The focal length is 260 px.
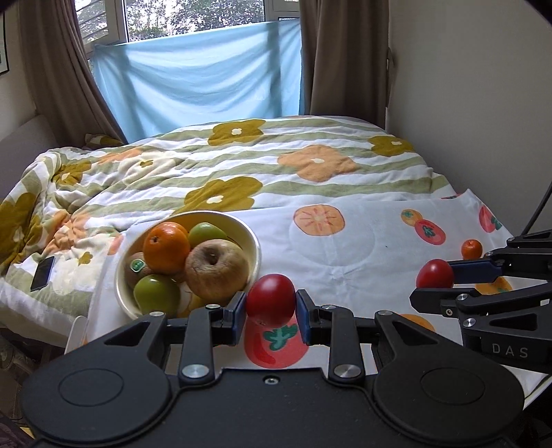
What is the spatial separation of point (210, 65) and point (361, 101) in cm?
94.7

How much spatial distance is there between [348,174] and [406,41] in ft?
3.06

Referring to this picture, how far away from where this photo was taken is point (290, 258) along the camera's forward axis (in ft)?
1.16

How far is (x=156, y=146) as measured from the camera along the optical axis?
110.2 centimetres

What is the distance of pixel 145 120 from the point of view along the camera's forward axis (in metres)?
1.40

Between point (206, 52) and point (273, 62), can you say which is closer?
point (206, 52)

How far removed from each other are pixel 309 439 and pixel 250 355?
23.7 cm

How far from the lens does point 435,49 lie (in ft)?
2.46

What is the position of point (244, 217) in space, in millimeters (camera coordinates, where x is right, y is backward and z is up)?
(-45, -429, 35)

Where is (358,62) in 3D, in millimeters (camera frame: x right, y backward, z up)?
(510, -1189, 1035)

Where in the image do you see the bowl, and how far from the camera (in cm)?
[253,241], 33.4 cm

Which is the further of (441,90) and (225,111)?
(225,111)

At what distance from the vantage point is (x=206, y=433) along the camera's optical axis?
38mm

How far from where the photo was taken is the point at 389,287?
30.9 centimetres

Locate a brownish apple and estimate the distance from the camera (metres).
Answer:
(216,268), 0.262 metres

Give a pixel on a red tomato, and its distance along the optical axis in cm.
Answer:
(271, 299), 14.6 cm

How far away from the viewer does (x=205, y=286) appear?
25.8 centimetres

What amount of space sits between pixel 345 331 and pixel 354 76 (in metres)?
1.60

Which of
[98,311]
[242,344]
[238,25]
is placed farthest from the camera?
[238,25]

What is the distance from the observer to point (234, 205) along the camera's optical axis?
0.74 meters
